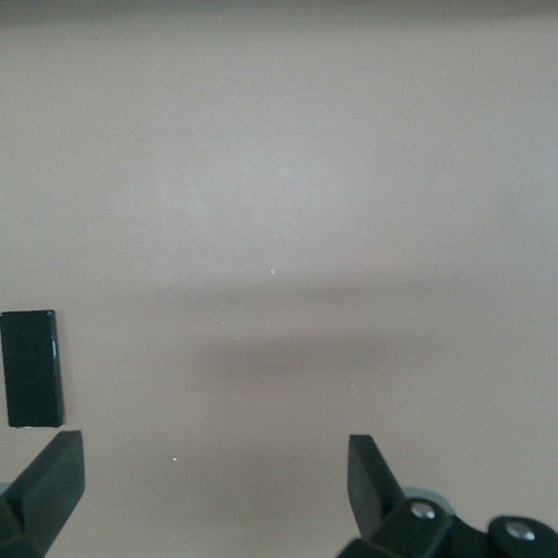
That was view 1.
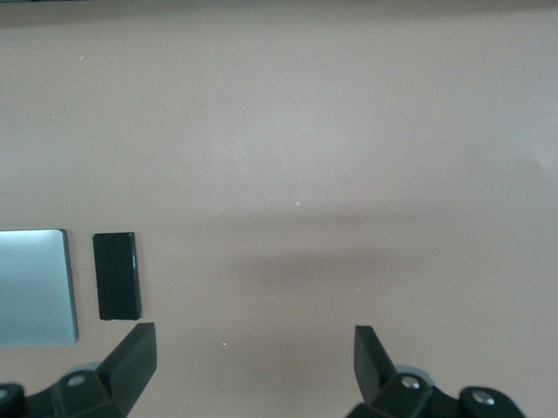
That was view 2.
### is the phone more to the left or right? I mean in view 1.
Left.

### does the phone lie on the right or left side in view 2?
Left.

